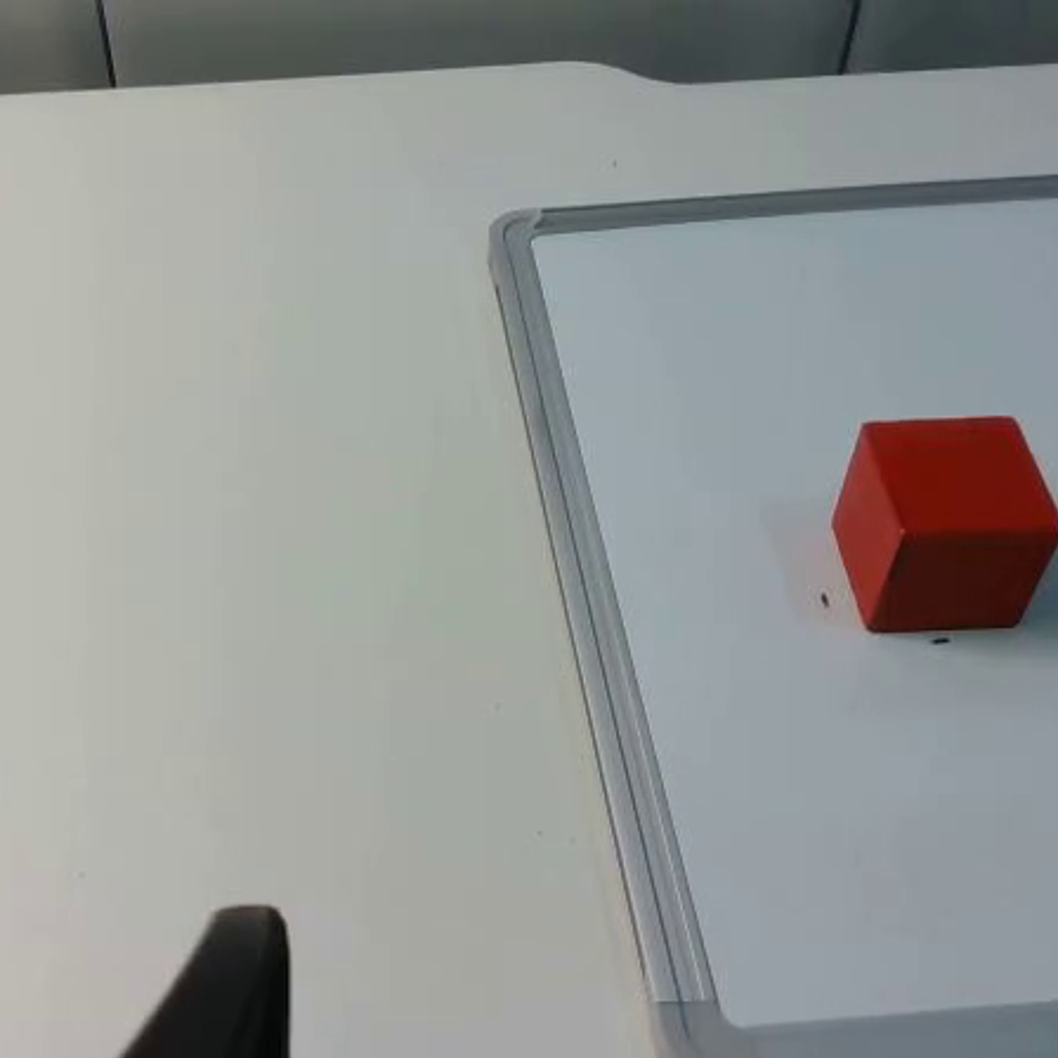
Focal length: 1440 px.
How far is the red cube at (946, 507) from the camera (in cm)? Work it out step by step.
Actual size: about 6.8 cm
Edges: (944, 418), (951, 628)
Size in pixels = sqrt((951 - 944)^2 + (628 - 418)^2) = 210 px
Depth = focal length * actual size / size in pixels = 1440 * 6.8 / 210 = 46.6 cm
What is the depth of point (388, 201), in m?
0.66
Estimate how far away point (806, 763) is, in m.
0.45
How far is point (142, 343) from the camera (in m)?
0.60
